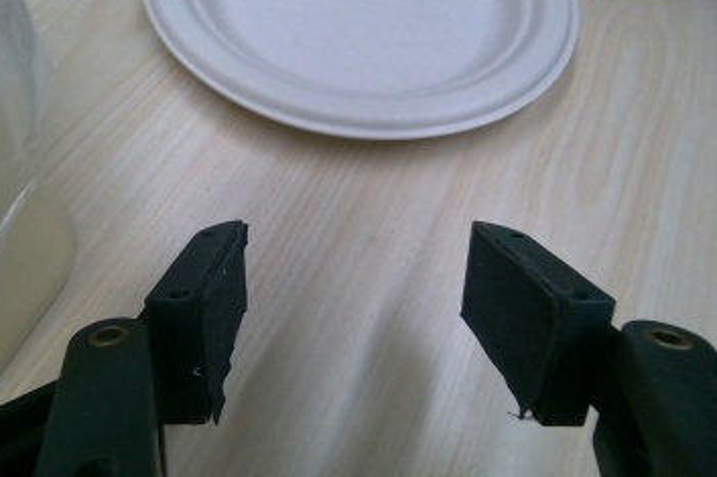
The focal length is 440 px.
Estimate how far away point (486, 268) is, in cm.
8.7
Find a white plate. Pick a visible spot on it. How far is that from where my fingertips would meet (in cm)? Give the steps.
Where the fingertips would meet: pixel (356, 262), depth ≈ 11.4 cm
White plate: pixel (352, 63), depth ≈ 16.9 cm
Forward = object depth - fingertip depth = 16.9 - 11.4 = 5.5 cm
Right of the fingertips ≈ 0.3 cm
Down from the fingertips ≈ -7.3 cm
Total distance = √(forward² + right² + down²) = √(5.5² + 0.3² + (-7.3)²) = 9.1 cm
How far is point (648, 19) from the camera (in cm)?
19.4
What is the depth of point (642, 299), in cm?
13.4
